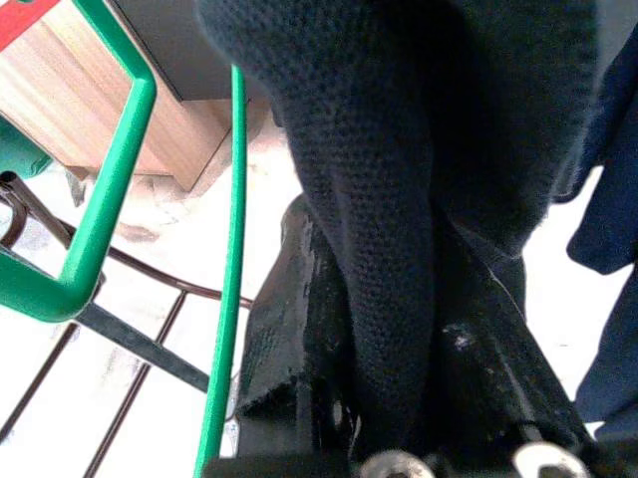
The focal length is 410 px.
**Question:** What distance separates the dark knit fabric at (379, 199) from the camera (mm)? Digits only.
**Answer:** 54

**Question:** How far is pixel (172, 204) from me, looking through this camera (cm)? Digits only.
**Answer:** 119

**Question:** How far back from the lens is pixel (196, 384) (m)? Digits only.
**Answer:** 0.45

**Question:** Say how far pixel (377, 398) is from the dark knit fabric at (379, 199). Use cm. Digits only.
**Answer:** 3

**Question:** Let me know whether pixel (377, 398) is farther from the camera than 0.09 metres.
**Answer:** no

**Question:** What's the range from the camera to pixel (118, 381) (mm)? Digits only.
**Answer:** 852

